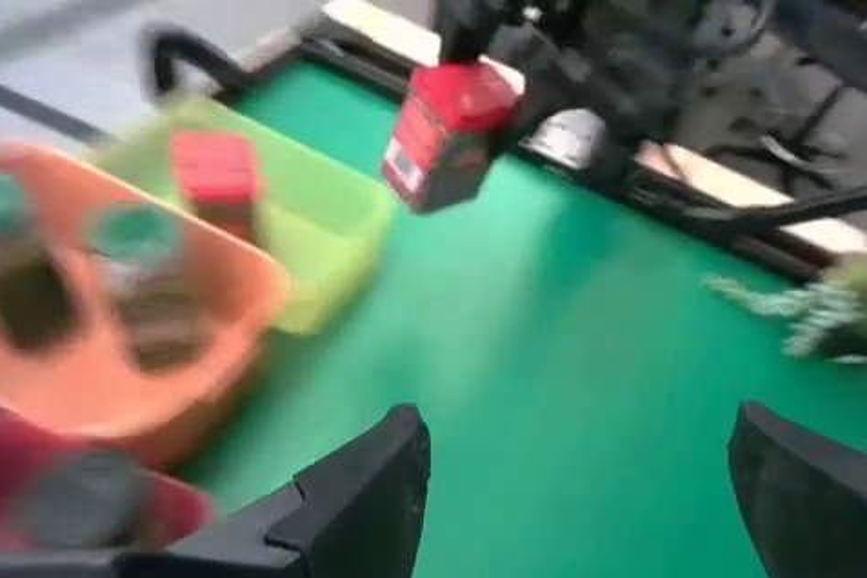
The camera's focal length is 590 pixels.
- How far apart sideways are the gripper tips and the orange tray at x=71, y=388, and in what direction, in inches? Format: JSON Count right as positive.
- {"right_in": -11.3}
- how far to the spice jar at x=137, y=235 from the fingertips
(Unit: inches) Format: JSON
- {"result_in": 11.9}
